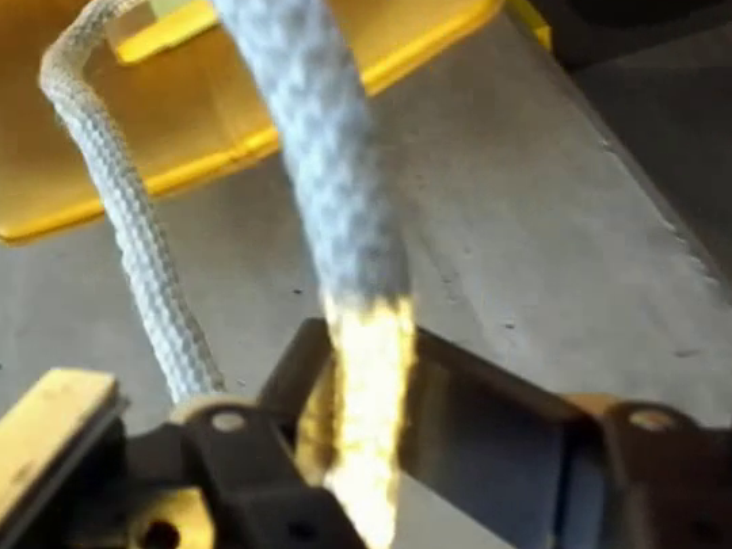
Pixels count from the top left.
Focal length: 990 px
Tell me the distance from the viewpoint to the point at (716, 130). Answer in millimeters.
1650
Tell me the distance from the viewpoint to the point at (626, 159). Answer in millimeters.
757
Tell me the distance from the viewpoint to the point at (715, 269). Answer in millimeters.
677
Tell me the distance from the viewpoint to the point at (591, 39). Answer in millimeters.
1748
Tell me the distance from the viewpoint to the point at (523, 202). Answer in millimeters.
745
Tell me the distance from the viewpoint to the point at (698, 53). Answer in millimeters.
1767
